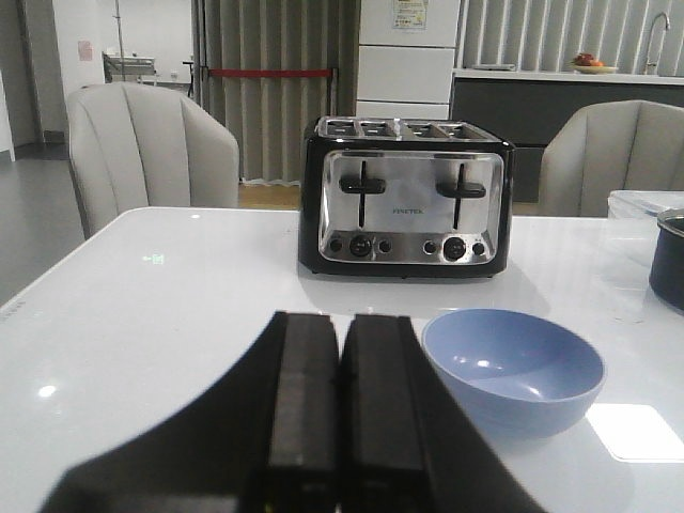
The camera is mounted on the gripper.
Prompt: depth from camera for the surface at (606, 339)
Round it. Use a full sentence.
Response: The estimated depth of the surface at (606, 339) from the camera is 54 cm.

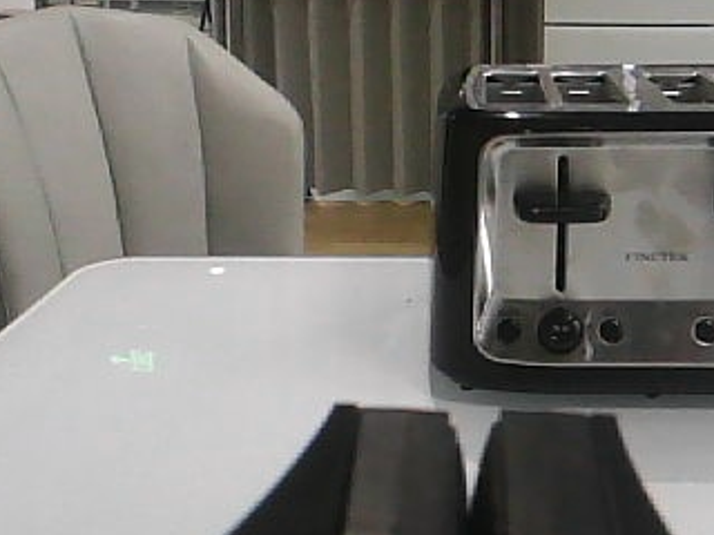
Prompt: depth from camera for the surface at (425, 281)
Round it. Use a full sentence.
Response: The estimated depth of the surface at (425, 281) from the camera is 89 cm.

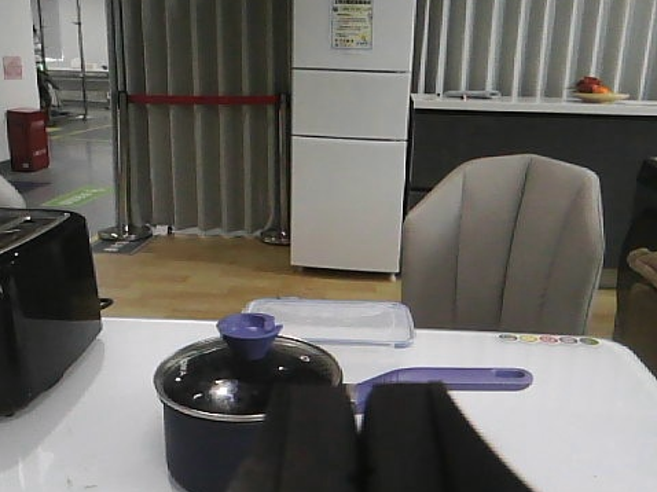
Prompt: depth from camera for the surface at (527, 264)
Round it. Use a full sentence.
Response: The estimated depth of the surface at (527, 264) from the camera is 165 cm.

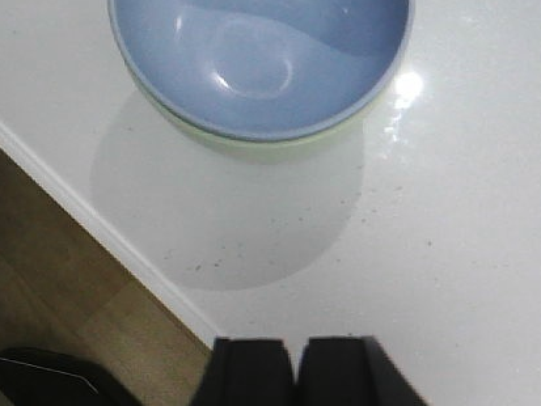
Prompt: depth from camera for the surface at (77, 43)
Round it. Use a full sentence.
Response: The estimated depth of the surface at (77, 43) from the camera is 36 cm.

